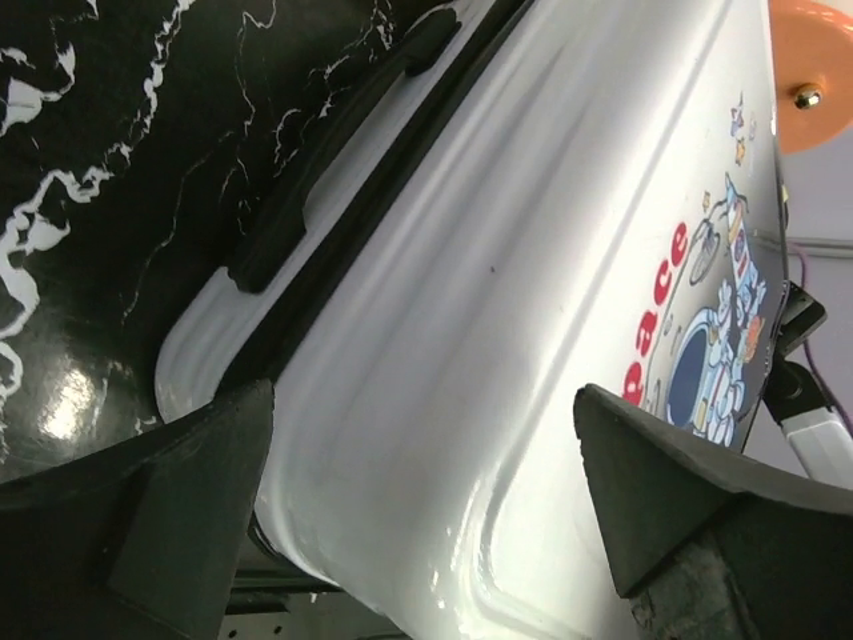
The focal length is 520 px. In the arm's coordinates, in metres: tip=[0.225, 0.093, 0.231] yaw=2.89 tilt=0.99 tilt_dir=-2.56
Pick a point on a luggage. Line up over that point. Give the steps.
Luggage: at (440, 440)
Spot straight below the gripper: (153, 301)
Error right in the image ~ 0.016 m
Error up in the image ~ -0.023 m
Image right, in the arm's axes = (cos(yaw), sin(yaw)) = (cos(2.89), sin(2.89)) = (-0.969, 0.249)
Image up, in the arm's axes = (-sin(yaw), cos(yaw)) = (-0.249, -0.969)
Move = error right * image right + error up * image up = 0.016 * (-0.969, 0.249) + (-0.023) * (-0.249, -0.969) = (-0.010, 0.026) m
Target = tip + move = (0.225, 0.093) + (-0.010, 0.026) = (0.215, 0.119) m
Length of the move = sqrt((-0.010)**2 + 0.026**2) = 0.028 m
Already lined up (within 0.02 m)? 0.028 >= 0.02, so no
